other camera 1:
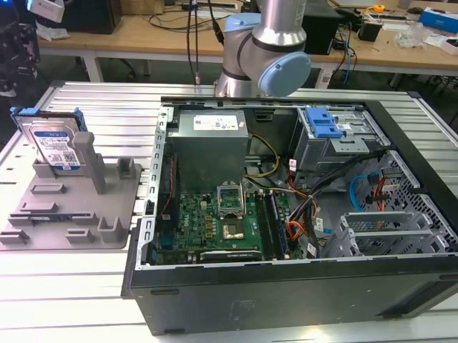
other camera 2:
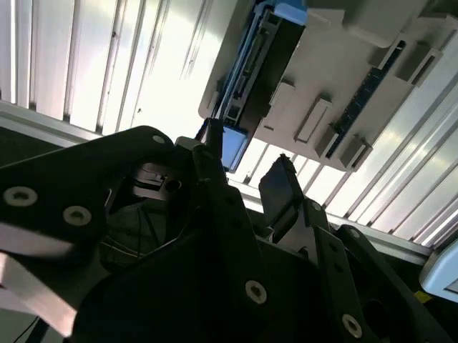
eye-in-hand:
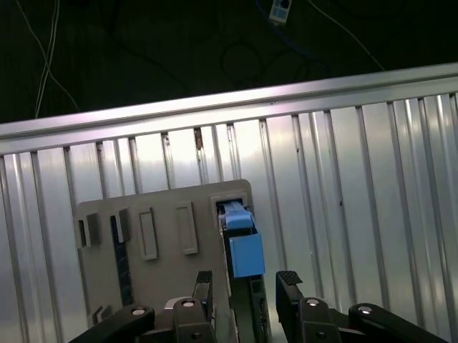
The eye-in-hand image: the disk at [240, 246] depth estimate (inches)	7
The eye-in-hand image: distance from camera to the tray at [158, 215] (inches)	13
